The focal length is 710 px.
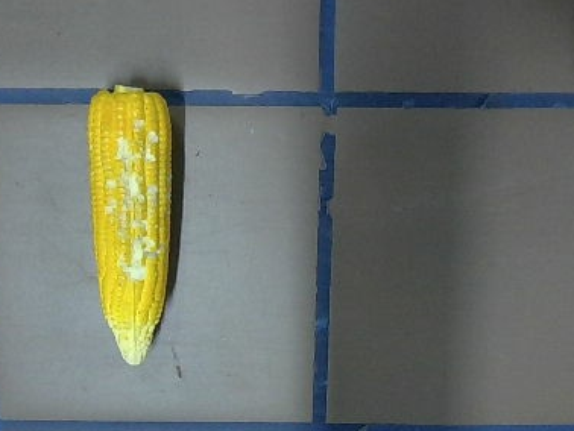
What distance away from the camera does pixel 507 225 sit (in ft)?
1.606

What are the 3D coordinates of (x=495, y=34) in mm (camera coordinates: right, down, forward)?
(134, -116, 461)

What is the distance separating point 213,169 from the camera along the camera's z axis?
480 mm

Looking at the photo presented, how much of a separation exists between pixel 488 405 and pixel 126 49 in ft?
1.175

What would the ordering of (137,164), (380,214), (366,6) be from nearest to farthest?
(137,164) < (366,6) < (380,214)

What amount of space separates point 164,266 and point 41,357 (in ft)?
0.427

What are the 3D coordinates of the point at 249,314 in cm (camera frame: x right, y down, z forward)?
(-2.6, 7.1, 50.3)

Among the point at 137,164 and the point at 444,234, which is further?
the point at 444,234

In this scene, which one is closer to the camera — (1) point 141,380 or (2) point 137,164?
(2) point 137,164

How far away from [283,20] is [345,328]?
0.707 feet

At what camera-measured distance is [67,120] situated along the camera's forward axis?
0.472 meters

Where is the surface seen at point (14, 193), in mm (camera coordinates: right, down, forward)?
(-186, -15, 483)

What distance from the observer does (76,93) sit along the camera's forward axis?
1.533 feet

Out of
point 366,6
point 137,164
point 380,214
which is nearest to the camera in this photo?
point 137,164

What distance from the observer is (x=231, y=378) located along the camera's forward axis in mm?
514

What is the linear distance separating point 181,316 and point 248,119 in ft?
0.484

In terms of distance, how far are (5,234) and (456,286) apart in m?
0.316

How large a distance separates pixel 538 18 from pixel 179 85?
0.768ft

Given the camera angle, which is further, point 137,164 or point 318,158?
point 318,158

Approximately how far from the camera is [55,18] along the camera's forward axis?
1.501 feet

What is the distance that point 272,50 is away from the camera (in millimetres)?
463

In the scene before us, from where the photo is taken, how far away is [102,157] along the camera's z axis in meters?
0.430

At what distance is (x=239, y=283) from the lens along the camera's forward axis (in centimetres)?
49.8
